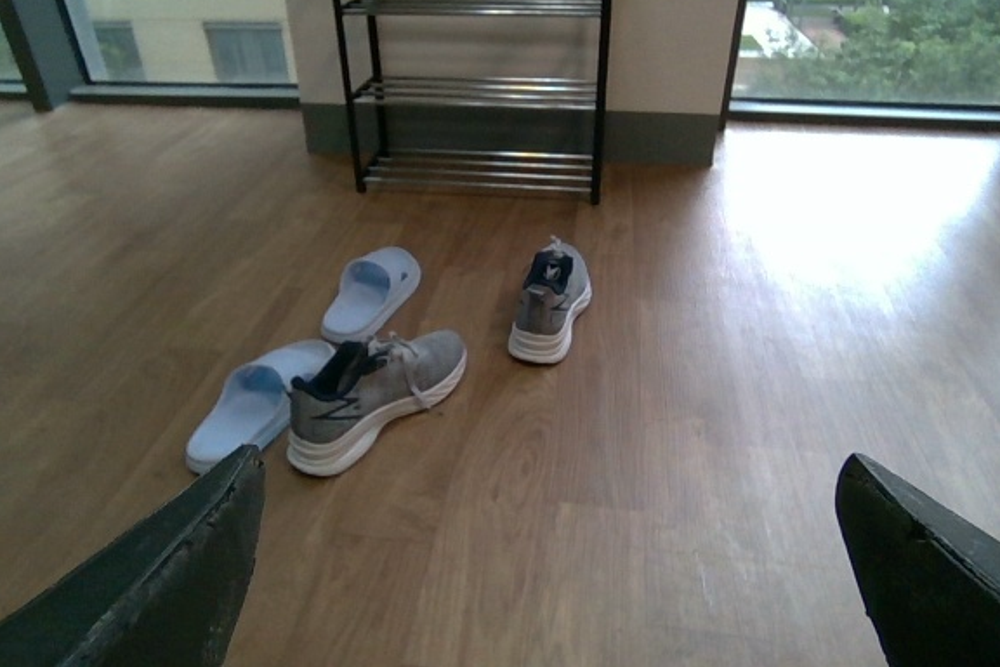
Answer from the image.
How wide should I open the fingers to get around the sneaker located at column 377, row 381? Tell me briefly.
I'd estimate 0.10 m.
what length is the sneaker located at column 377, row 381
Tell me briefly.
It comes to about 0.26 m.
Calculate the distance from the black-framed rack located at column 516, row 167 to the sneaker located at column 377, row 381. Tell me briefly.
They're about 0.91 m apart.
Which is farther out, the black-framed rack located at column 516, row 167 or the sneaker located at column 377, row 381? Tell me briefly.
My answer is the black-framed rack.
